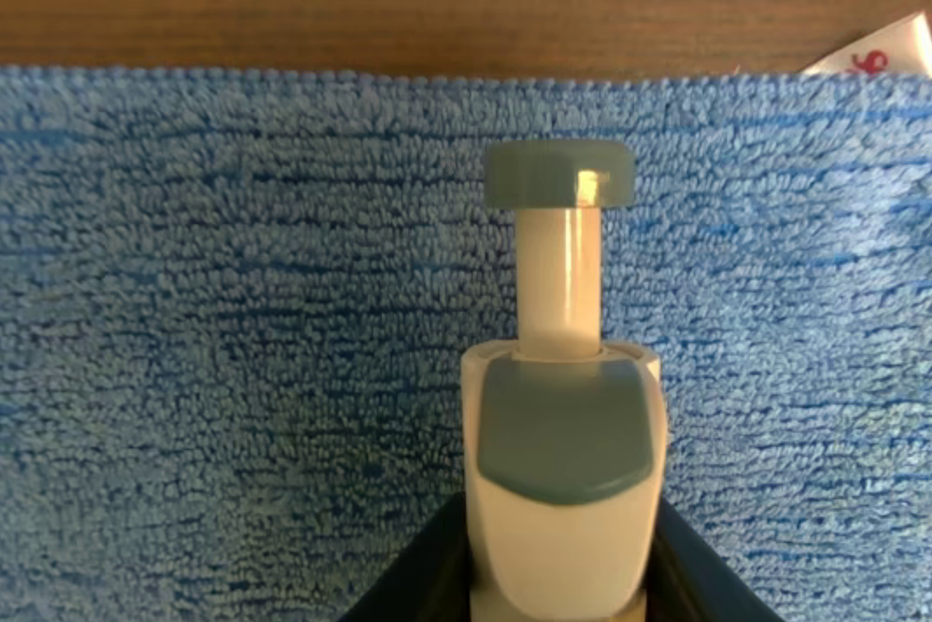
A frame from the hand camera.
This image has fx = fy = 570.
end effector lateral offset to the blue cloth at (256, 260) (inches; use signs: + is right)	-2
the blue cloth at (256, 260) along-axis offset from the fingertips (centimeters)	2
